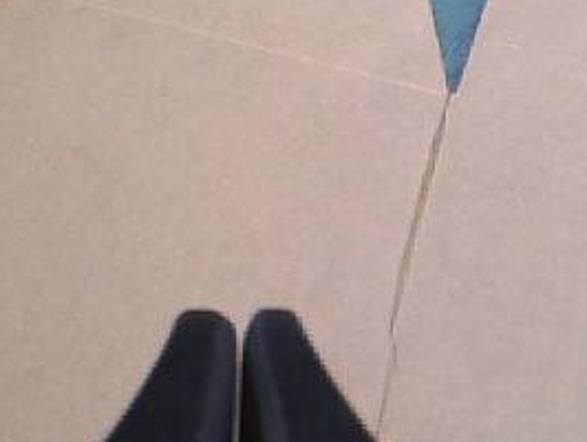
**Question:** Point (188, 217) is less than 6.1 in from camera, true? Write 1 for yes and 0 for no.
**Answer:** 0

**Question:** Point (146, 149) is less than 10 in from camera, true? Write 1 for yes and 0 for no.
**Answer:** 0

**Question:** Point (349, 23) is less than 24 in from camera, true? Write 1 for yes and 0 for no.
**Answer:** 1

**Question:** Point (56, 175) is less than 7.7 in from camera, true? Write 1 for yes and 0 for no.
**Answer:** 0

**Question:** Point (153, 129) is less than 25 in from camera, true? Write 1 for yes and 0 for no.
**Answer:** 1

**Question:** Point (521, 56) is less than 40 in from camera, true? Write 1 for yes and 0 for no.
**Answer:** 1

